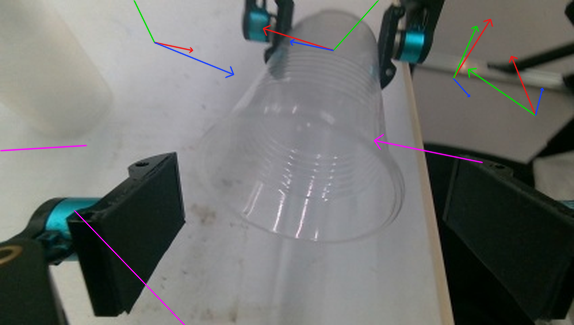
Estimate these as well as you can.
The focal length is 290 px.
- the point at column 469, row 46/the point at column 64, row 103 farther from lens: the point at column 469, row 46
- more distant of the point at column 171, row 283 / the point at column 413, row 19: the point at column 171, row 283
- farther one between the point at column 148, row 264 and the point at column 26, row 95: the point at column 26, row 95
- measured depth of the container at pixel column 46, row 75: 207 millimeters
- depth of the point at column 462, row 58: 1271 millimeters
